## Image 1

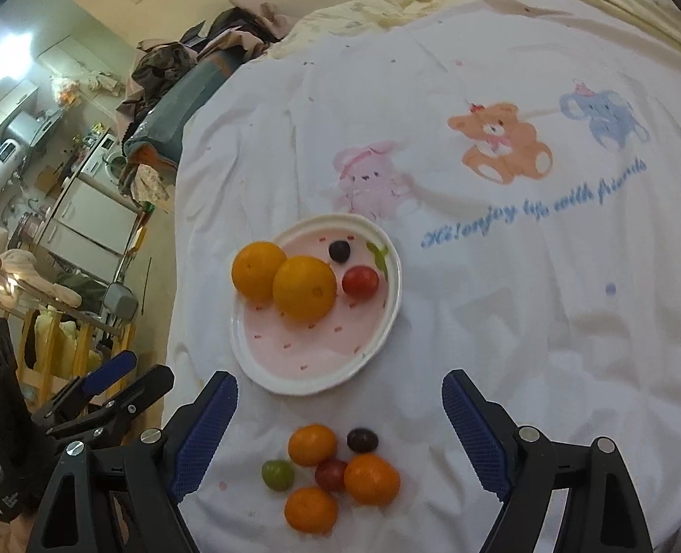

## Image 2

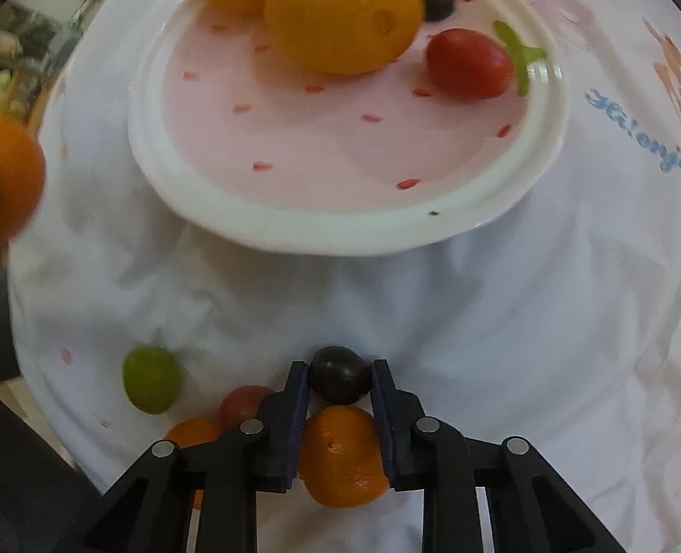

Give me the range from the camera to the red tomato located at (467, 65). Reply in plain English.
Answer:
Roughly 0.084 m.
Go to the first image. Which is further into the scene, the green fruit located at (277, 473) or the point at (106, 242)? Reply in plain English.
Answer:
The point at (106, 242), I'd say.
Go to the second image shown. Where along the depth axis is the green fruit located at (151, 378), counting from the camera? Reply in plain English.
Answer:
Somewhere near 0.105 m.
